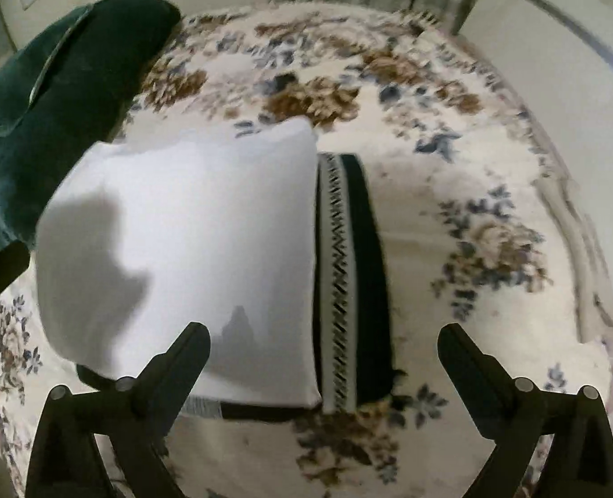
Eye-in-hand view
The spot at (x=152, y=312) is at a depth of 15.7 cm.
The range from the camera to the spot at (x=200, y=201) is 17.0 cm.
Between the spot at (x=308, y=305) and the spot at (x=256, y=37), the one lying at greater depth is the spot at (x=256, y=37).
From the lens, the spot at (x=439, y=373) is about 29.4 cm away.
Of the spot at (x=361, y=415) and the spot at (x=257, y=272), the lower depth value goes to the spot at (x=257, y=272).
